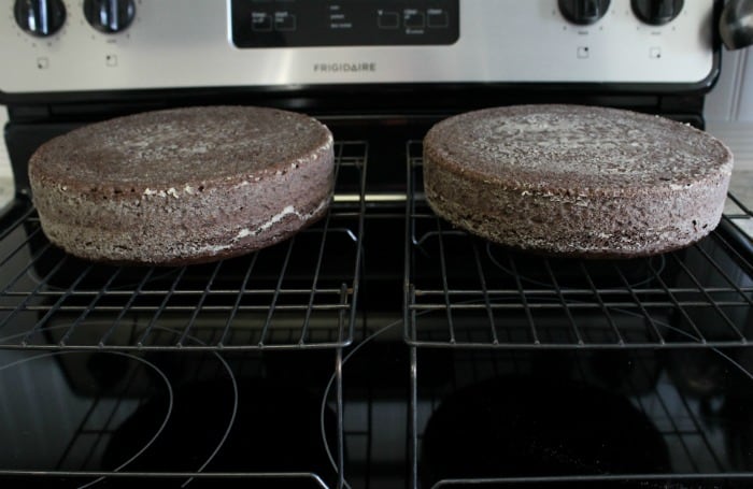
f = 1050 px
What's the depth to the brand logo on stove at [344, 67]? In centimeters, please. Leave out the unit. 108.1
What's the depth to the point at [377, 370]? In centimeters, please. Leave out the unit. 91.8
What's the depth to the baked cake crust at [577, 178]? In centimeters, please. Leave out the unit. 85.8
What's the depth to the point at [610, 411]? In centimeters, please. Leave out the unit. 88.3
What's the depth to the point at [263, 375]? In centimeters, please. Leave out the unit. 93.1
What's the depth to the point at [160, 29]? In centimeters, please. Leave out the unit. 107.5
